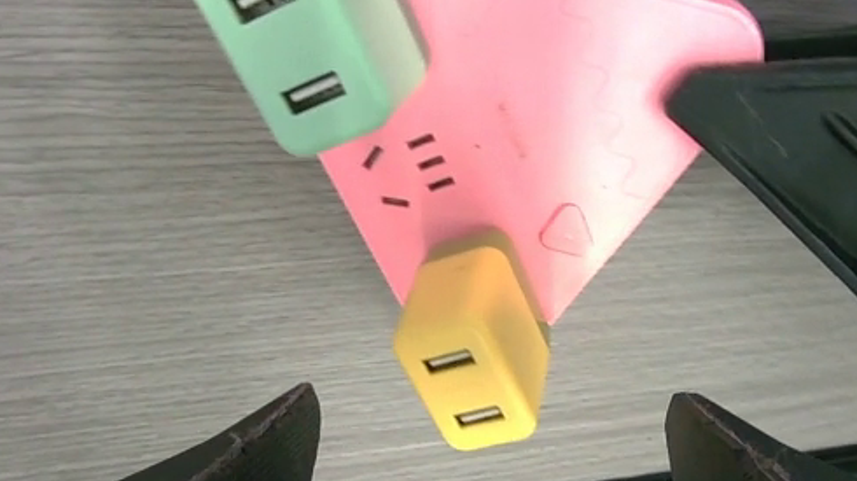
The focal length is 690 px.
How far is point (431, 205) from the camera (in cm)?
18.5
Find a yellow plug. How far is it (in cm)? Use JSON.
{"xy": [471, 336], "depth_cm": 15.4}
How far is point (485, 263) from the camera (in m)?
0.171
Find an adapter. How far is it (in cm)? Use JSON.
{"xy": [534, 135], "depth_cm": 17.4}
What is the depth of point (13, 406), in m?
0.216
